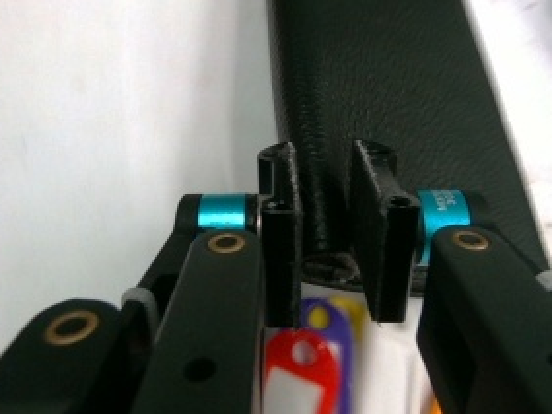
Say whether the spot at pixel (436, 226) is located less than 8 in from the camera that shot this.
Yes.

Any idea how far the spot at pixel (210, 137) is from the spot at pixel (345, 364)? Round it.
3 in.

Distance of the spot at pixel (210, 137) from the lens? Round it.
6 in.

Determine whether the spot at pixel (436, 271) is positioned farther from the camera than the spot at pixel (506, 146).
No.

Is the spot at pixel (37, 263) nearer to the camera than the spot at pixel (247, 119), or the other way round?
The spot at pixel (37, 263).

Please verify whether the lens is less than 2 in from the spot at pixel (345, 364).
No.

